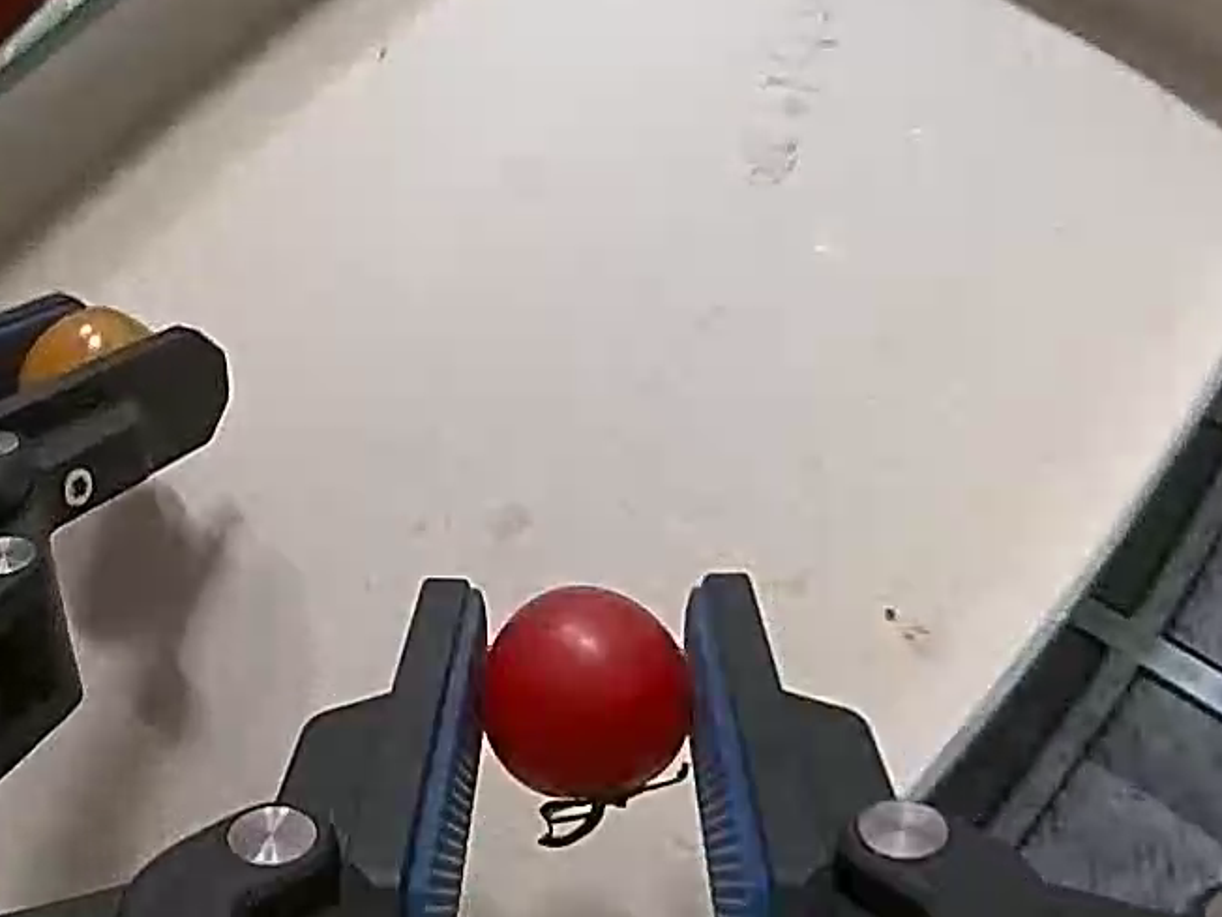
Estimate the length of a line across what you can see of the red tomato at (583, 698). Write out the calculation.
Physical size ≈ 2.2 cm
Edge pixels: (527, 600), (640, 795)
Size in the image = √((640 − 527)² + (795 − 600)²) = 225 px
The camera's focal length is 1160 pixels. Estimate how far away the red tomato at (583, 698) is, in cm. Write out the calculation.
Depth = focal length × physical size ÷ size in the image = 1160 × 2.2 ÷ 225 = 11.3 cm
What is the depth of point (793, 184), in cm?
20.1
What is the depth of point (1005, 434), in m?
0.170
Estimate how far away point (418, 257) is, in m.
0.207
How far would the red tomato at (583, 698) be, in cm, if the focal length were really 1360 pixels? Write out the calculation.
Depth = focal length × physical size ÷ size in the image = 1360 × 2.2 ÷ 225 = 13.3 cm
